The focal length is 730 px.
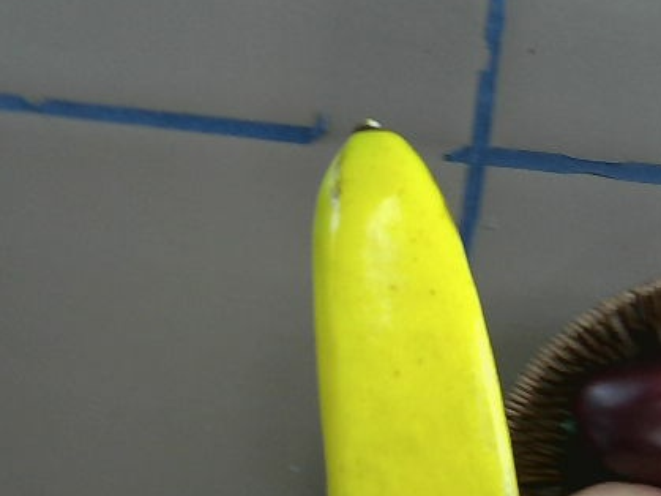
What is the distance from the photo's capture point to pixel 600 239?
375 millimetres

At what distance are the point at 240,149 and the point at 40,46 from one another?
14.2cm

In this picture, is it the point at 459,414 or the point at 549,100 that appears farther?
the point at 549,100

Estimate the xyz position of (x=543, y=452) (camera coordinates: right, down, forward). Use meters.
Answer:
(0.106, 0.101, 0.353)

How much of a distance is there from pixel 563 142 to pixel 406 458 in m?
0.296

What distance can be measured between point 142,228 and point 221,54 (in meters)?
0.110

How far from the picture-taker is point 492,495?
0.121m

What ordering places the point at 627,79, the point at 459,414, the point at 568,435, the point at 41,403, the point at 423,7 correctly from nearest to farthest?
the point at 459,414 < the point at 568,435 < the point at 627,79 < the point at 423,7 < the point at 41,403

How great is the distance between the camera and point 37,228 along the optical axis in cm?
44.5

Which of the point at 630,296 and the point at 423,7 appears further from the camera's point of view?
the point at 423,7

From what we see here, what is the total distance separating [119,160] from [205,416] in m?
0.157

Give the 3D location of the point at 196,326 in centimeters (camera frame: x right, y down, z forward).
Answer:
(-7.7, 4.5, 42.0)

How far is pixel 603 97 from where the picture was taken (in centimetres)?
37.9

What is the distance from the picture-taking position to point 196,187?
42.5 cm

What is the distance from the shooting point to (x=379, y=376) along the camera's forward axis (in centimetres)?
12.9

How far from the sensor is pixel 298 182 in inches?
16.23

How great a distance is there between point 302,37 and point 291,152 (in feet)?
0.214

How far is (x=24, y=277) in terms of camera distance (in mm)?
445

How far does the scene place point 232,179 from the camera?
421mm

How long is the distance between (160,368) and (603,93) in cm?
28.8

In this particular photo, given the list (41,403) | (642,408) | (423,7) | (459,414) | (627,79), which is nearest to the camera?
(459,414)

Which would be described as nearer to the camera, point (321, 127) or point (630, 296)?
point (630, 296)

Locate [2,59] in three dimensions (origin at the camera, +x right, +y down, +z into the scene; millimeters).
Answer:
(-198, -114, 457)
